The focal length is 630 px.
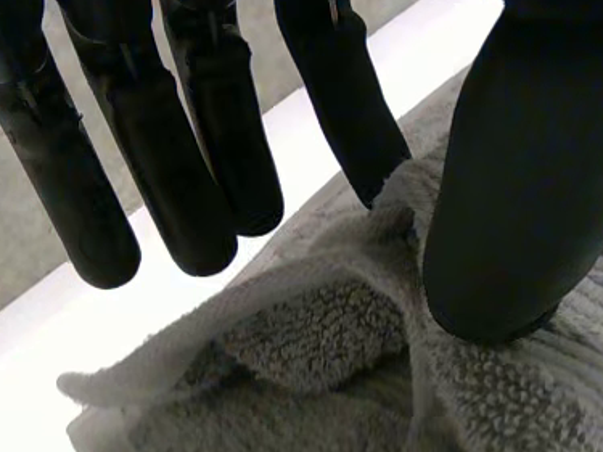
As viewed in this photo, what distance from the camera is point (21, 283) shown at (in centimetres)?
56.7

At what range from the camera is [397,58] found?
2.050 feet

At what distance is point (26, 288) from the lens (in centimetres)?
56.7

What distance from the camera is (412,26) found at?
0.695 meters

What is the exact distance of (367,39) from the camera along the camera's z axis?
739mm

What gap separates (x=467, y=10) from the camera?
658 millimetres

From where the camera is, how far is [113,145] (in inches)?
23.84

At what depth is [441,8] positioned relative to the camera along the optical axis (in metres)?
0.705
